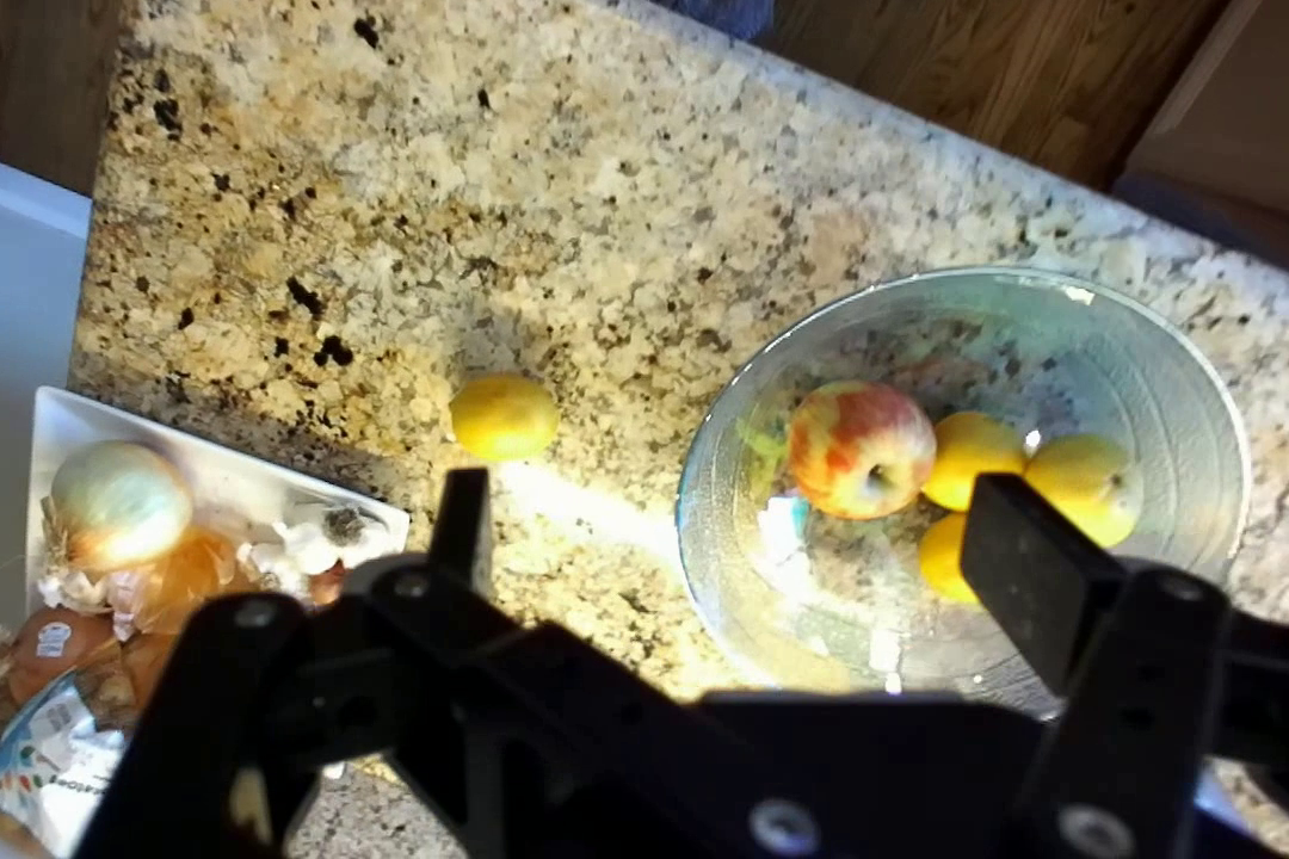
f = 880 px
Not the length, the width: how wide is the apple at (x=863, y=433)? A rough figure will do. 8 cm
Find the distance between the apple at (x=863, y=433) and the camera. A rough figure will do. 48 cm
